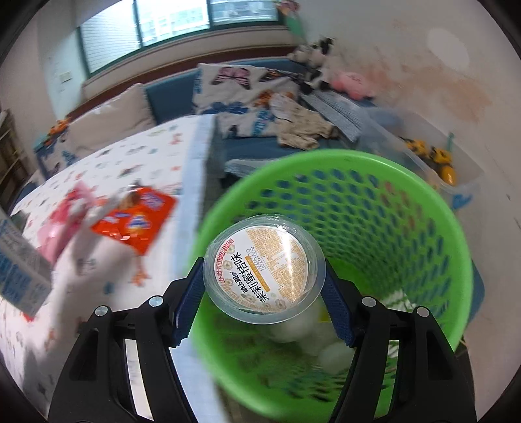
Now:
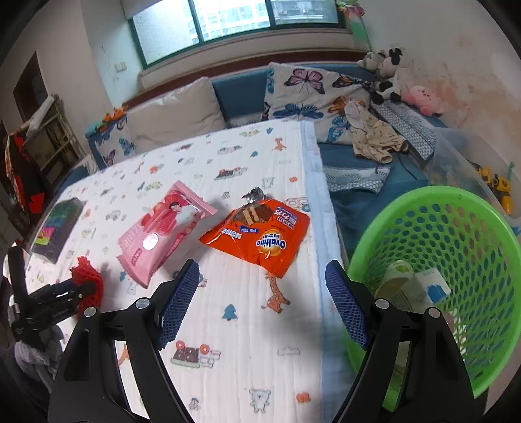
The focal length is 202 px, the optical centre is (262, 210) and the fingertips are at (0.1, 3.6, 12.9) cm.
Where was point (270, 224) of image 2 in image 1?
[137, 208]
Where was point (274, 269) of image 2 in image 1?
[140, 248]
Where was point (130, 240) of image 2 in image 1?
[43, 232]
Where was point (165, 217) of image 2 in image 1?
[64, 210]
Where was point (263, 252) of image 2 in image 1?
[132, 233]
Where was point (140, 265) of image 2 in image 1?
[49, 251]
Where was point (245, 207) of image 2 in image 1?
[125, 196]
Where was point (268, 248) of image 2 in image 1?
[136, 228]
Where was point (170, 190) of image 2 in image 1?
[73, 189]
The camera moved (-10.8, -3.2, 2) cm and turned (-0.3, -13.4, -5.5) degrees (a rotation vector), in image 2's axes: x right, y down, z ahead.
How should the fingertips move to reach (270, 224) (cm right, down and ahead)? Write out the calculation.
In image 1: (137, 208)
Lens distortion: too large to triangulate
Estimated depth ≈ 22.6 cm
Right of the camera = (x − centre x) × depth ÷ focal length = (270 − 262) × 22.6 ÷ 202 = 0.9 cm
Down from the camera = (y − centre y) × depth ÷ focal length = (224 − 210) × 22.6 ÷ 202 = 1.6 cm
From the fingertips = (right, down, depth) − fingertips = (0.9, 1.6, 22.6) − (0.1, 3.6, 12.9) = (0.8, -2.0, 9.7) cm
Between the fingers? no
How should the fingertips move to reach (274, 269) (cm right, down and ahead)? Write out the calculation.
In image 1: (140, 248)
Lens distortion: too large to triangulate
Estimated depth ≈ 20.4 cm
Right of the camera ≈ 1.3 cm
Down from the camera ≈ 6.3 cm
From the fingertips = (right, down, depth) − fingertips = (1.3, 6.3, 20.4) − (0.1, 3.6, 12.9) = (1.2, 2.7, 7.5) cm
Between the fingers? no
